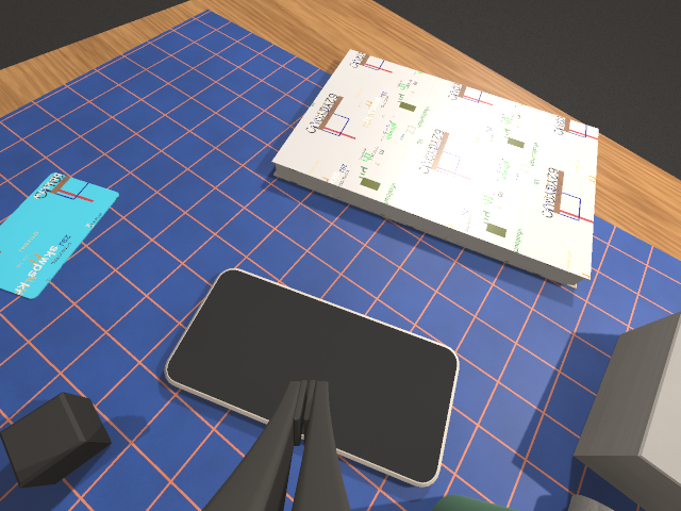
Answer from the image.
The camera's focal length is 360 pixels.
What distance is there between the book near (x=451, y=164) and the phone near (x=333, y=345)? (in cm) Approximately 16.5 centimetres.
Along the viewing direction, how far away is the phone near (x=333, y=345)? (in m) Estimated at 0.206 metres.
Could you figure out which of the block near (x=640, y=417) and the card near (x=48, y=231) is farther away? The card is further.
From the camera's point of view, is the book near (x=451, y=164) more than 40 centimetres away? no
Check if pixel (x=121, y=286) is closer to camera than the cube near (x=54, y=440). no
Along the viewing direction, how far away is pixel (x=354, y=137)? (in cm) Around 27.9 centimetres.
